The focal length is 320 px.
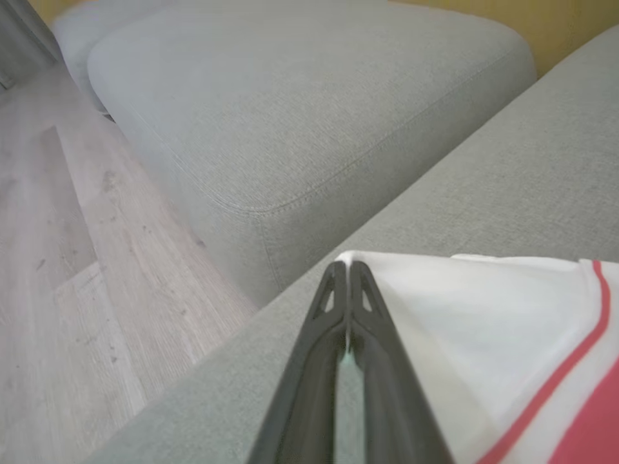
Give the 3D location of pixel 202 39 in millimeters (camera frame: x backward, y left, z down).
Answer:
(-644, 207, -374)

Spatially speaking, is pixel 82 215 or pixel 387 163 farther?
pixel 82 215

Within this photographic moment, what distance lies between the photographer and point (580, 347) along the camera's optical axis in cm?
12.7

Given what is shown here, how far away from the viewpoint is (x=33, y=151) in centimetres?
151.0

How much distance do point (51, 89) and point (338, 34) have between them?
2376 mm

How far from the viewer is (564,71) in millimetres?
318

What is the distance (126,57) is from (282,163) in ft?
2.093

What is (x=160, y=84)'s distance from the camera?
57.6 cm

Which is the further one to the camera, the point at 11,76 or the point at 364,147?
the point at 11,76

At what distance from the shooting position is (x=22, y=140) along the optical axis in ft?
5.390

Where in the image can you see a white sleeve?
[481,322]

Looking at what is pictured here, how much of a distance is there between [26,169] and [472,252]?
1.765 m

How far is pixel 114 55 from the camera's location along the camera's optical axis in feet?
2.659

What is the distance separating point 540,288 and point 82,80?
4.810 feet

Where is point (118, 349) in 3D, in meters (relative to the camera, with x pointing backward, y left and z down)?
(-0.676, 0.392, 0.243)

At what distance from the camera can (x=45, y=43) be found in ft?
8.162

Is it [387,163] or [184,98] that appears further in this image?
[184,98]

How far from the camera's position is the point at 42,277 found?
899mm
